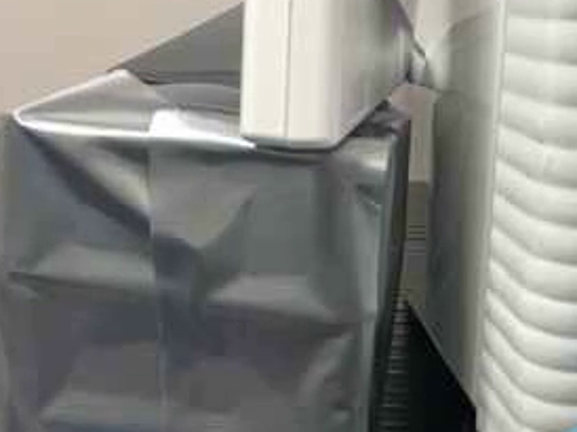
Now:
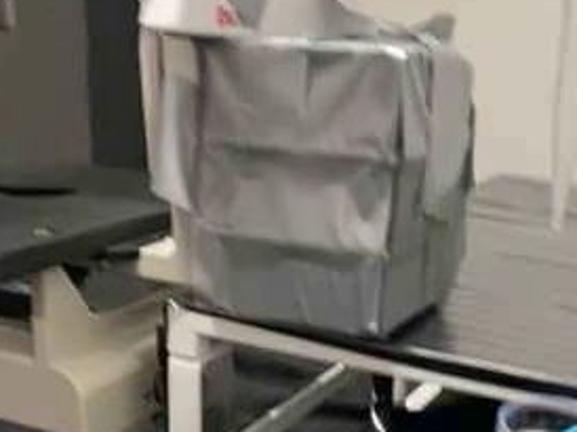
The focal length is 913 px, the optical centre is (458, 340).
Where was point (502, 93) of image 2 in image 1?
[35, 70]
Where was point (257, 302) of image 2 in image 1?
out of view
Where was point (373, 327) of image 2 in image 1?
out of view
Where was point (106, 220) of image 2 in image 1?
out of view
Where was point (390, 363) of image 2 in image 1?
out of view
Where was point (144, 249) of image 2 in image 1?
out of view
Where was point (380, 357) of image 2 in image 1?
out of view
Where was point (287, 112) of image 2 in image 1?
out of view
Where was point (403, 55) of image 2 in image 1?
out of view
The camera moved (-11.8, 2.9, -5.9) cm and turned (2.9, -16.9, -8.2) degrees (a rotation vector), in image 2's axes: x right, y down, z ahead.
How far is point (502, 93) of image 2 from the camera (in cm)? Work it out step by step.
In image 1: (35, 70)
Lens distortion: too large to triangulate
Estimated depth ≈ 87.3 cm
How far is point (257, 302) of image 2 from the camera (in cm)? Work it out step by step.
In image 1: out of view, so can't triangulate
Estimated depth ≈ 37.9 cm
